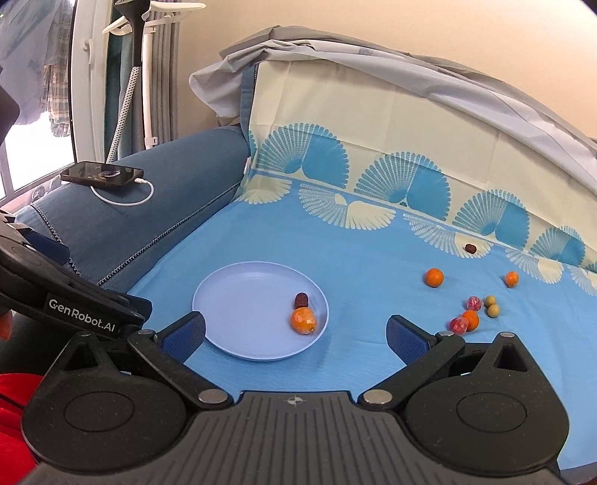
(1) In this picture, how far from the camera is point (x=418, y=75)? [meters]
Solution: 0.578 m
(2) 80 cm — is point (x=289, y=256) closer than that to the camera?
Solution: yes
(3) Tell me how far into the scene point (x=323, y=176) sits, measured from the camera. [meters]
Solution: 0.774 m
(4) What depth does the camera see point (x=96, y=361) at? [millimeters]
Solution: 63 mm
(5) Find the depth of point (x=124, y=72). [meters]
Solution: 0.678 m
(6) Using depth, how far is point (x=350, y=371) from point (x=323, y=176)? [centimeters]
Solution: 56.9 cm
